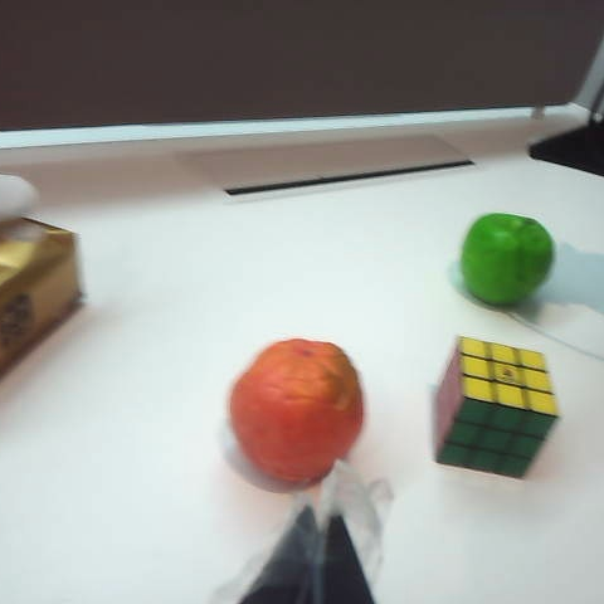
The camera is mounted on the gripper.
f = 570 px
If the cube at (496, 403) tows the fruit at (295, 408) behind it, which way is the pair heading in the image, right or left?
right

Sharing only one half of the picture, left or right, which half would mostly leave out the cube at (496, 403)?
left

